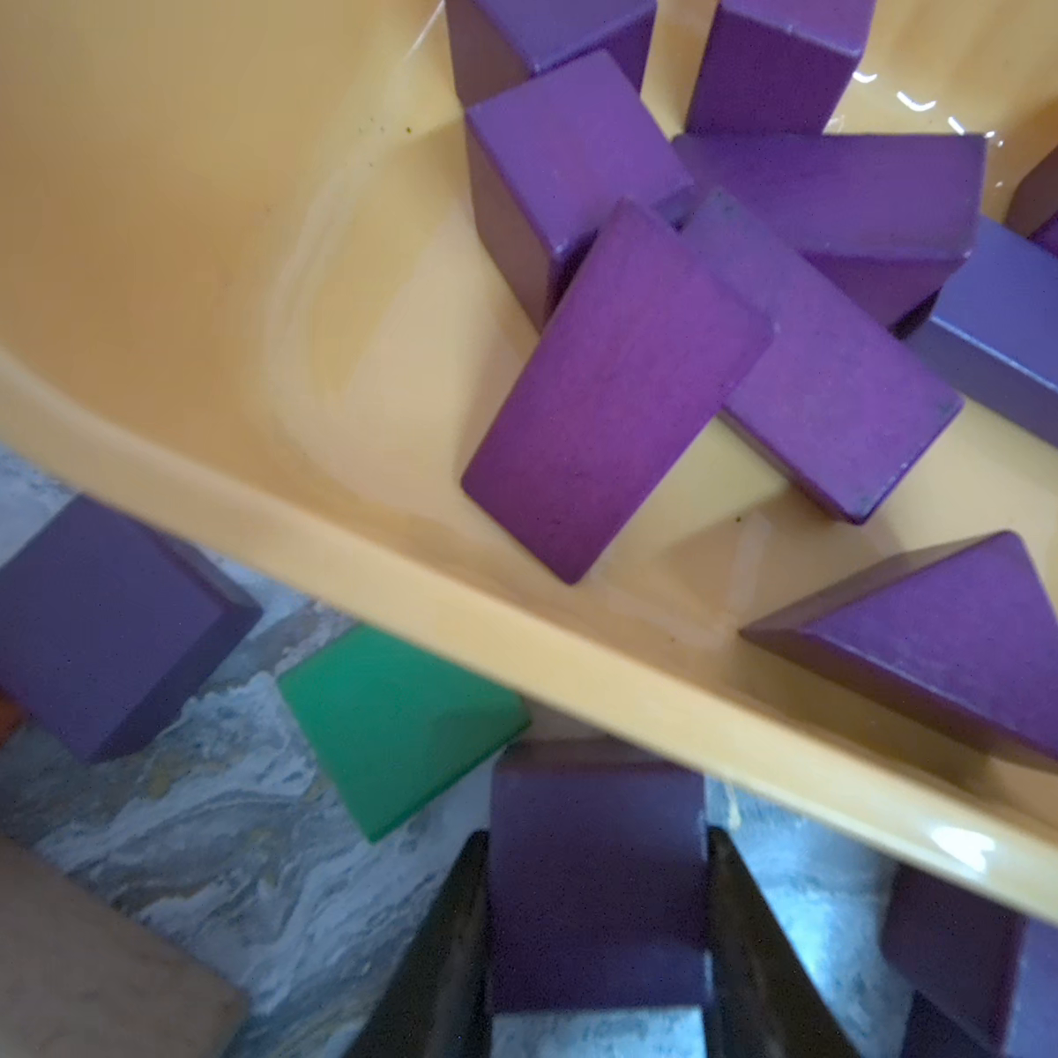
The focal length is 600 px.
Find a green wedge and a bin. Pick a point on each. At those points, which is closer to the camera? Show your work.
Green wedge: at (393, 725), depth ≈ 9.5 cm
Bin: at (33, 229), depth ≈ 6.7 cm
Depths: 6.7 < 9.5
Answer: bin
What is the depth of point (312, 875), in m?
0.10
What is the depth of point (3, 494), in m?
0.11
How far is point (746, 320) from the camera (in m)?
0.09
